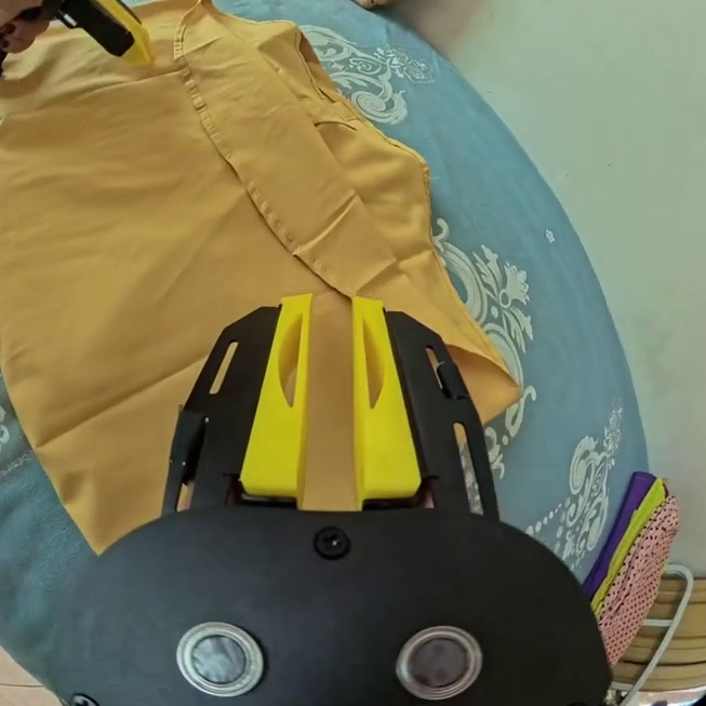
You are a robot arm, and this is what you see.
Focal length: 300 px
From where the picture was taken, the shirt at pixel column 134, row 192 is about 6.3 inches away.
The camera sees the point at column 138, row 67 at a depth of 6.3 inches.
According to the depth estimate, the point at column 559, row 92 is 13.6 inches from the camera.
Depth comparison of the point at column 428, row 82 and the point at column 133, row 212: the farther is the point at column 428, row 82.
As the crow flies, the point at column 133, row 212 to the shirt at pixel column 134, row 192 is 0.7 inches.
